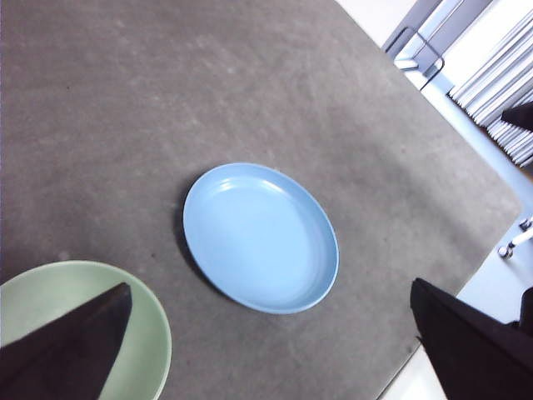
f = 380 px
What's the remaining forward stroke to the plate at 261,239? approximately 309 millimetres
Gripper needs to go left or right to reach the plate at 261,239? left
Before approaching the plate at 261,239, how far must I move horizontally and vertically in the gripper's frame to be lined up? 14 millimetres left / 134 millimetres down
